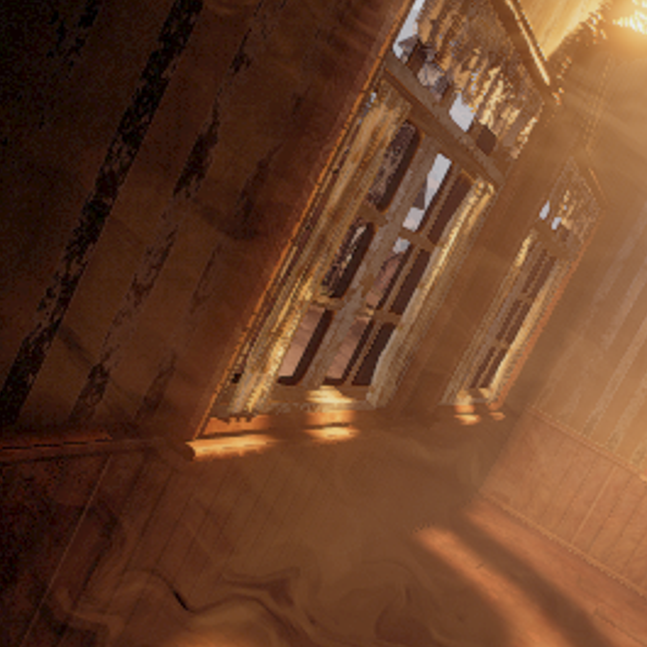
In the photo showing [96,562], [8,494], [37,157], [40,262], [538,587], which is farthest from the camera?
[538,587]

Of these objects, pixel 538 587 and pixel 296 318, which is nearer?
pixel 296 318

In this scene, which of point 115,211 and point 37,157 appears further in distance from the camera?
point 115,211

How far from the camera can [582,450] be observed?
6.09 meters

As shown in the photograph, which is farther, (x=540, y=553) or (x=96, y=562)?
(x=540, y=553)

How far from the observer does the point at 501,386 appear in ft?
16.8

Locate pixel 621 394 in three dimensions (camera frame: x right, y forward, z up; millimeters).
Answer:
(2421, 6033, -577)

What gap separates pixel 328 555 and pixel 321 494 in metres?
0.66

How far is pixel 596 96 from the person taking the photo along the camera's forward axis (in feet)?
13.1

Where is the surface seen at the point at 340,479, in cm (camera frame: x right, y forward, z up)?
(9, 348, -71)

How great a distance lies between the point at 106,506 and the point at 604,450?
16.0ft

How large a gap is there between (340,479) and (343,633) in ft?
2.16

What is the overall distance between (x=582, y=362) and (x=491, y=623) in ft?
9.15

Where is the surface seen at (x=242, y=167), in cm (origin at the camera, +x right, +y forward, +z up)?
(-18, 196, 37)

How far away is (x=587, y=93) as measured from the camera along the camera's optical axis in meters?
3.84

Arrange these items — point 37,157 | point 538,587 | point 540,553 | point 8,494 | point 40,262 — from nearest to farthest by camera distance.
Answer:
point 37,157
point 40,262
point 8,494
point 538,587
point 540,553

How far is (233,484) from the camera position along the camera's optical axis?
264cm

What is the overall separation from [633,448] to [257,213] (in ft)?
15.9

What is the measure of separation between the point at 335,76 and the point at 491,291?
79.9 inches

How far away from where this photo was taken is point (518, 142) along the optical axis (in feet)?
10.8

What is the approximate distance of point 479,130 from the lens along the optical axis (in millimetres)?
3044

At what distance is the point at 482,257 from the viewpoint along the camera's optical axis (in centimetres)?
373

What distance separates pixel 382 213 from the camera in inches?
109
